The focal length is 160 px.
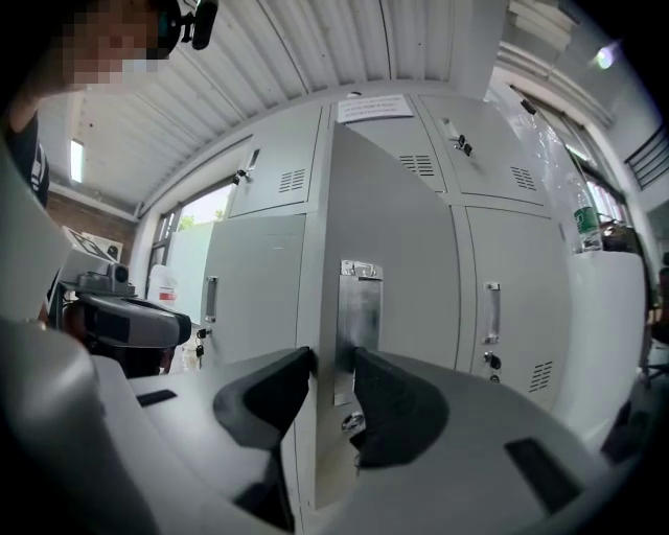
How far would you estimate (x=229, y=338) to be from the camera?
29.7 cm

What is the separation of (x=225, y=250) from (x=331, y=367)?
0.364 metres

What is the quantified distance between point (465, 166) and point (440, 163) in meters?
0.059

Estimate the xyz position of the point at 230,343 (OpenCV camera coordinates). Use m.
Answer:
(-0.227, 0.161, 0.295)

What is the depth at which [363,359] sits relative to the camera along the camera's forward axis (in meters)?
0.089

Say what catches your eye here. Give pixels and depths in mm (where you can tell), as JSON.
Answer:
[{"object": "door", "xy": [387, 230]}, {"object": "metal latch plate", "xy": [360, 312], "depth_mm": 113}]

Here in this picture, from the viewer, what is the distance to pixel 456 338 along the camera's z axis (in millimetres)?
206

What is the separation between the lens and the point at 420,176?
269mm

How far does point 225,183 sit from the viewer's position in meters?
1.624

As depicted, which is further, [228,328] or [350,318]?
[228,328]

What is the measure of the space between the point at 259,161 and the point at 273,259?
1.148 feet

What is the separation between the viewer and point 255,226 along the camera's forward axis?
0.334 m

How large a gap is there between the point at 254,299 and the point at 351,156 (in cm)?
30.4

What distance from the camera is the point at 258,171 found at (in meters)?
0.401

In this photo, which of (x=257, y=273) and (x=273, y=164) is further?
(x=273, y=164)

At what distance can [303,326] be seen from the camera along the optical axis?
11.11 inches

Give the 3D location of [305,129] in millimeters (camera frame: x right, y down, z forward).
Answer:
(-85, -435, 385)
